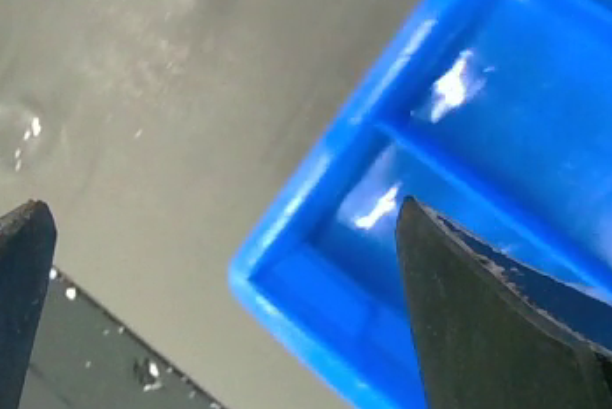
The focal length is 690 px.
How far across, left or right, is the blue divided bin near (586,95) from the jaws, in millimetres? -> 160 millimetres to the right.
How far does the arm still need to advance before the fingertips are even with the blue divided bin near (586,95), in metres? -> Around 0.127 metres forward.
